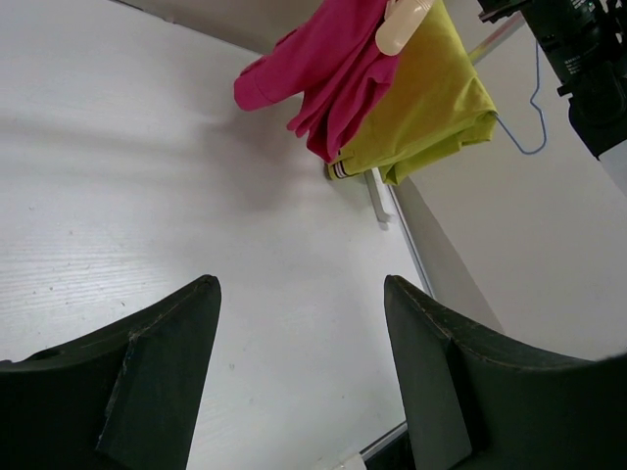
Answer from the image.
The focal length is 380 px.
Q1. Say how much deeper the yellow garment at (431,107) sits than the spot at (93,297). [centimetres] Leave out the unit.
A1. 22.8

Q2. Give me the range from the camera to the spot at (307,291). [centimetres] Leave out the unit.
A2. 57.2

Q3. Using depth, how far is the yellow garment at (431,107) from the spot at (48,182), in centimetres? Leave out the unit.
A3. 53.1

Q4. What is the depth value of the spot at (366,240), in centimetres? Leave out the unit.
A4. 72.6

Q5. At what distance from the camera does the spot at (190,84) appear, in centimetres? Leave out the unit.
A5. 58.5

